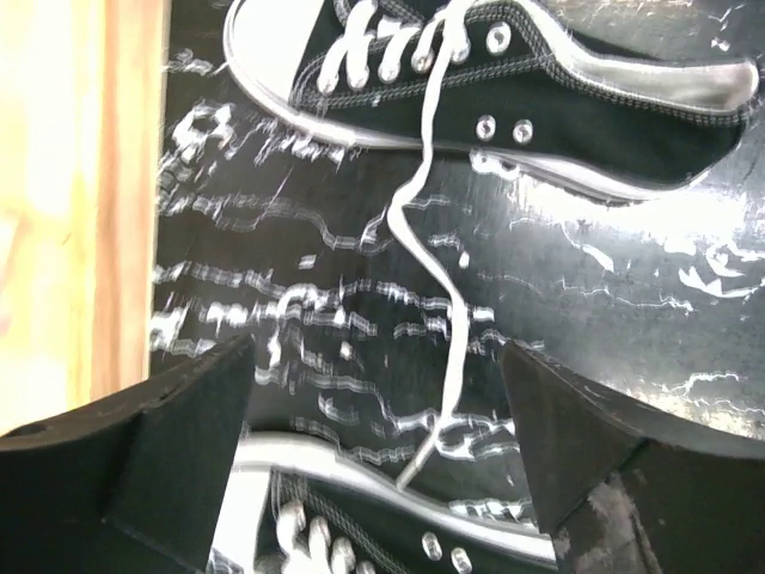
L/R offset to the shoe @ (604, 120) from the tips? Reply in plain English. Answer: The lateral shift required before the jaws line up with the shoe @ (604, 120) is 96 millimetres to the right.
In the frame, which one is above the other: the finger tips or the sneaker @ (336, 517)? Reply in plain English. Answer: The finger tips appear above the sneaker @ (336, 517) in the frame.
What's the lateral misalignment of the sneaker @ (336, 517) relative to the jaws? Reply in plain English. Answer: Lining my fingers up with the sneaker @ (336, 517) takes a sideways move of 24 millimetres to the left.
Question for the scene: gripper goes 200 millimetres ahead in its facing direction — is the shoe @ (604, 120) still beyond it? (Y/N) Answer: N
